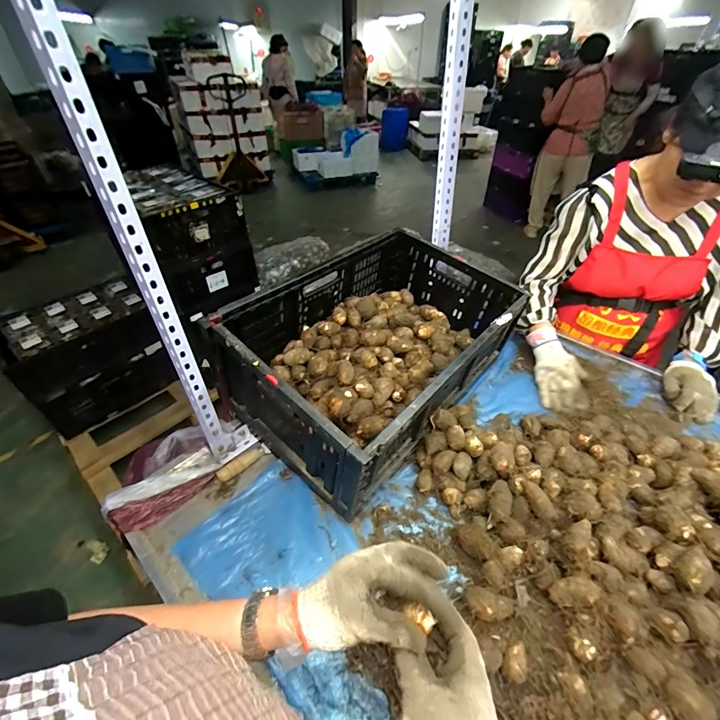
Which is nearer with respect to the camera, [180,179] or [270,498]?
[270,498]

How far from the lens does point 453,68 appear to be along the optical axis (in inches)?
28.87

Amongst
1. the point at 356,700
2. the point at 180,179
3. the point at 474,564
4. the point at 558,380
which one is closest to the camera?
the point at 356,700

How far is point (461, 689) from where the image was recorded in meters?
0.298

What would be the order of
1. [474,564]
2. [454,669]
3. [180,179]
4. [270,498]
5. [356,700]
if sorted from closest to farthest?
[454,669] < [356,700] < [474,564] < [270,498] < [180,179]

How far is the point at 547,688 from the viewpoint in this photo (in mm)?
460

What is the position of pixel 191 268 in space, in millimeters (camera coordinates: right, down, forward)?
(-764, -418, 1639)

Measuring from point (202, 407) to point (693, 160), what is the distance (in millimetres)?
937

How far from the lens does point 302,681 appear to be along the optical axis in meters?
0.482

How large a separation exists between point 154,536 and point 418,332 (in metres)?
0.659

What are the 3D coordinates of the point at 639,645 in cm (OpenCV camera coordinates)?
(37.8, 38.5, 48.6)

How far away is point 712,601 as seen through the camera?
1.645ft

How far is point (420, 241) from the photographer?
3.160 feet

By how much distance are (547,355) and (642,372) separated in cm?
25.7

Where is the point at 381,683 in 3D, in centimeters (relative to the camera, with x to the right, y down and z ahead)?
(2.9, 43.0, 48.0)

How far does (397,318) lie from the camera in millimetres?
876

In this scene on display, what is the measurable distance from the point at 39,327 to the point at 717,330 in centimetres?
235.7

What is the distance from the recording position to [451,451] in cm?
69.8

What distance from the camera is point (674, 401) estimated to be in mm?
826

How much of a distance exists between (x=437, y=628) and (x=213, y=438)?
1.749ft

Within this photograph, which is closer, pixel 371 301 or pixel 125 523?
pixel 125 523

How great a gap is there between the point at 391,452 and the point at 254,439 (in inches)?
12.34

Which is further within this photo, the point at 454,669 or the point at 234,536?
the point at 234,536
